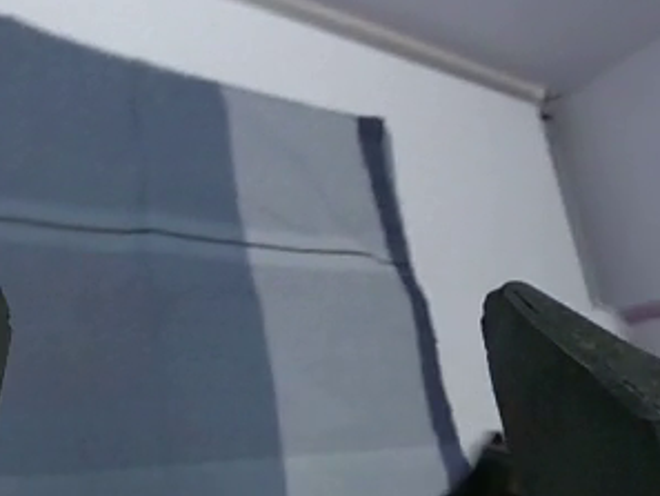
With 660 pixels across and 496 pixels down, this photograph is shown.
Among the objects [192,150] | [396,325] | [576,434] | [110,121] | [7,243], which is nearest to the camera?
[576,434]

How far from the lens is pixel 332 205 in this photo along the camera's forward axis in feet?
2.382

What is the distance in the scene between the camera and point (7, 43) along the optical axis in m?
0.567

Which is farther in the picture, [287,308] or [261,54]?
[261,54]

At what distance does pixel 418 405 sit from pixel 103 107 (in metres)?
0.336

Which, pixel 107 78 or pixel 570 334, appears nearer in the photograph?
pixel 570 334

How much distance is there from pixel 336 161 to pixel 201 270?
19.1cm

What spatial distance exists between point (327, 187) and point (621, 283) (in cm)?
41.3

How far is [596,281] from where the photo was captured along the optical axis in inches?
38.11

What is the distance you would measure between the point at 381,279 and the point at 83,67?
11.60 inches

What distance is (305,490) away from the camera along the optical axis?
603mm

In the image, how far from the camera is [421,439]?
2.269 ft

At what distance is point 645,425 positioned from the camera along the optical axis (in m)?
0.088

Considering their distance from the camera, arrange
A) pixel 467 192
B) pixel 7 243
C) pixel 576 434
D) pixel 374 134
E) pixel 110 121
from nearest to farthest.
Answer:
1. pixel 576 434
2. pixel 7 243
3. pixel 110 121
4. pixel 374 134
5. pixel 467 192

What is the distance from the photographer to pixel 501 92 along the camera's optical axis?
99.4 cm

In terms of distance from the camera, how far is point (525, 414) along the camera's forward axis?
0.427 feet

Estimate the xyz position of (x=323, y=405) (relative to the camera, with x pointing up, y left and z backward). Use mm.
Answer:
(-114, 6, -639)

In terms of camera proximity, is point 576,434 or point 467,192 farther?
point 467,192

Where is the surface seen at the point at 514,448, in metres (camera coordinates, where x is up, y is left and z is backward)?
(-0.030, -0.028, -0.136)

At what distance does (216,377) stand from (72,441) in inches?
4.45

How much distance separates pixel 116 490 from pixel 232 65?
1.182 feet

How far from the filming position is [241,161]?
0.677 metres

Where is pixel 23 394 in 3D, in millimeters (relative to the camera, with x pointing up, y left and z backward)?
(-84, 177, -496)
